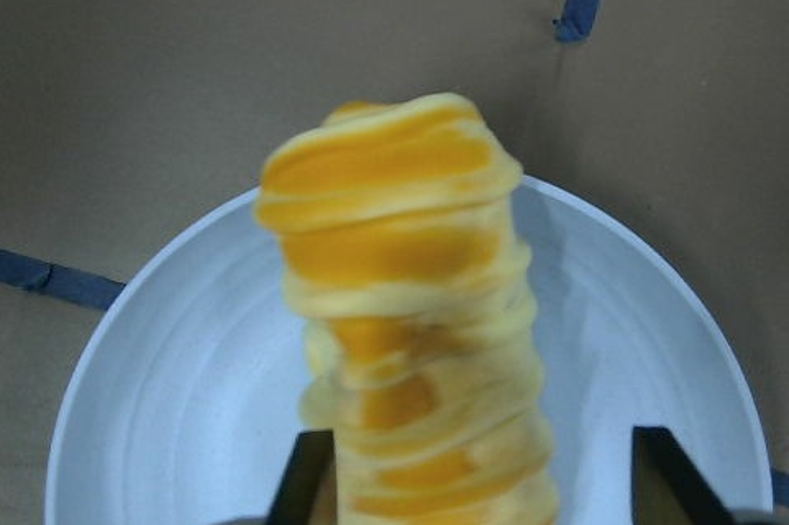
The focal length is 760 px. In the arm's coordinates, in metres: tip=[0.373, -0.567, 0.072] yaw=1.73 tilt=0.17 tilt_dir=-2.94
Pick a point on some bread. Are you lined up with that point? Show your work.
Bread: at (414, 337)
Going straight down, the gripper lands at: (477, 446)
Gap right in the image ~ -0.014 m
Gap up in the image ~ 0.025 m
Image right, in the arm's axes = (cos(yaw), sin(yaw)) = (cos(1.73), sin(1.73)) = (-0.159, 0.987)
Image up, in the arm's axes = (-sin(yaw), cos(yaw)) = (-0.987, -0.159)
Move = gap right * image right + gap up * image up = -0.014 * (-0.159, 0.987) + 0.025 * (-0.987, -0.159) = (-0.022, -0.018) m
Target = tip + move = (0.373, -0.567) + (-0.022, -0.018) = (0.351, -0.585) m
Length of the move = sqrt((-0.022)**2 + (-0.018)**2) = 0.028 m
Lined up (within 0.02 m)? 0.028 >= 0.02, so no
